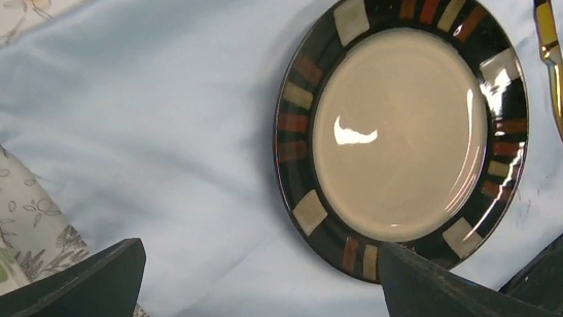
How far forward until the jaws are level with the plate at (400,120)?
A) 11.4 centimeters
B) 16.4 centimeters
B
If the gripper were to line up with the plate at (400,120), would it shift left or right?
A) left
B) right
B
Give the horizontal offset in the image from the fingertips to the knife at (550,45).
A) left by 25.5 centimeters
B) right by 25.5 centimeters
B
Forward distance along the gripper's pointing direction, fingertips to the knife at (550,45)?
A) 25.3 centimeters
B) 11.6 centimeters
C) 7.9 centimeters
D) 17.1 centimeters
A
